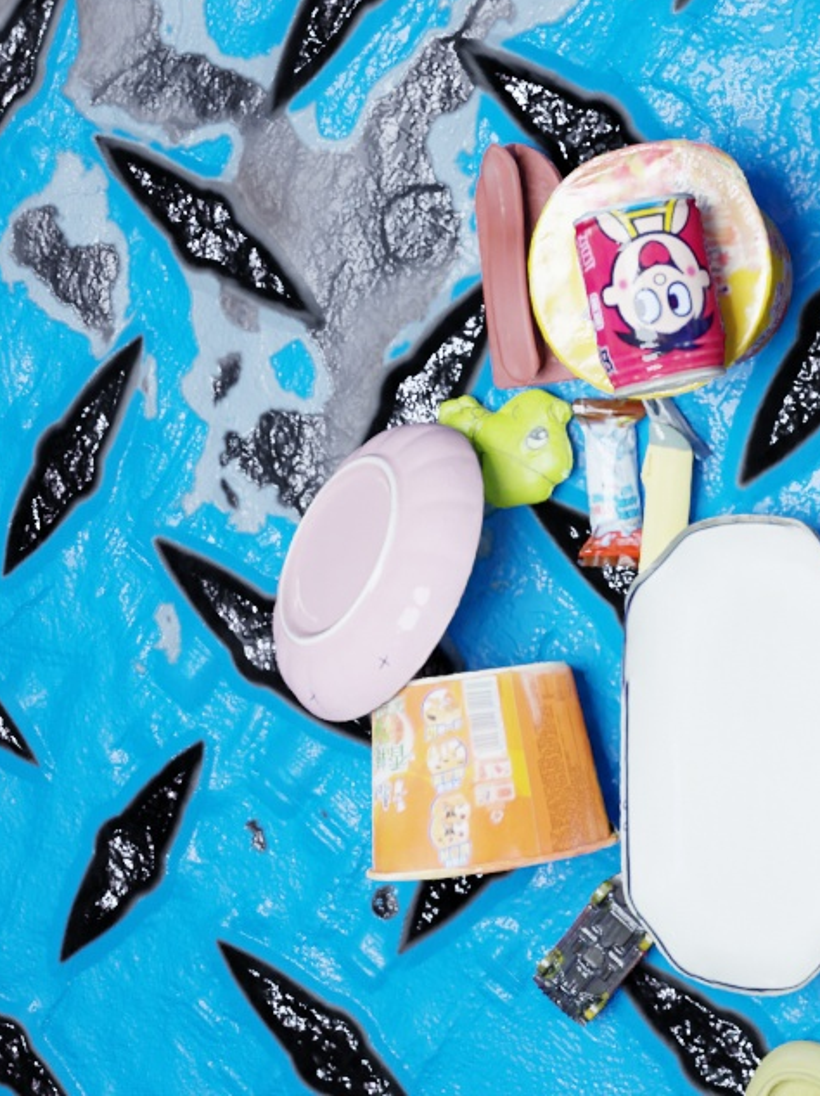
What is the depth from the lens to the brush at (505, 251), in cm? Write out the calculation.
Edges: (514, 144), (531, 385)
Actual span across the view ≈ 14.5 cm
Span in the image = sqrt((531 - 514)^2 + (385 - 144)^2) = 242 px
Focal length ≈ 1590 px
Distance from the camera = focal length * actual span / span in the image = 1590 * 14.5 / 242 = 95.3 cm
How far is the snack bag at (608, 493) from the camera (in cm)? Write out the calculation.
Edges: (608, 399), (608, 566)
Actual span across the view ≈ 10.2 cm
Span in the image = 566 - 399 = 167 px
Distance from the camera = focal length * actual span / span in the image = 1590 * 10.2 / 167 = 97.1 cm
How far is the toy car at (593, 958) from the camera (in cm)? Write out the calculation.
Edges: (619, 878), (535, 983)
Actual span across the view ≈ 8.3 cm
Span in the image = sqrt((619 - 535)^2 + (983 - 878)^2) = 134 px
Distance from the camera = focal length * actual span / span in the image = 1590 * 8.3 / 134 = 98.5 cm
